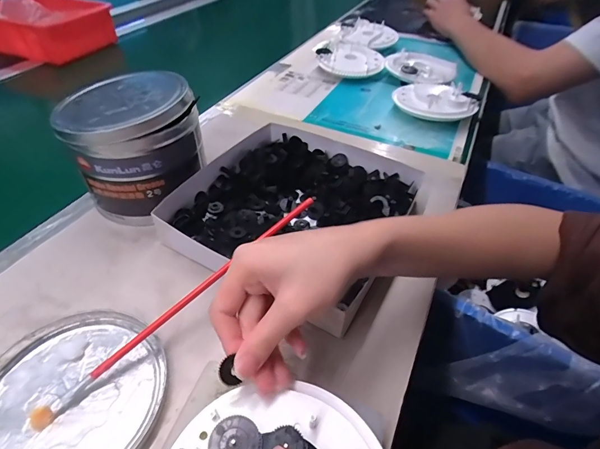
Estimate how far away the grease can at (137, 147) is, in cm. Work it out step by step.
Opposite edges: (76, 92), (151, 224)
True span parallel to the image plane: about 15.9 cm
Span in the image = sqrt((151 - 76)^2 + (224 - 92)^2) = 152 px
Focal length: about 350 px
Distance from the camera = focal length * true span / span in the image = 350 * 15.9 / 152 = 36.6 cm
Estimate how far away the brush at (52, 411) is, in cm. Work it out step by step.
Opposite edges: (32, 428), (310, 196)
True span parallel to the image plane: about 28.2 cm
Span in the image = sqrt((310 - 32)^2 + (428 - 196)^2) = 362 px
Distance from the camera = focal length * true span / span in the image = 350 * 28.2 / 362 = 27.3 cm
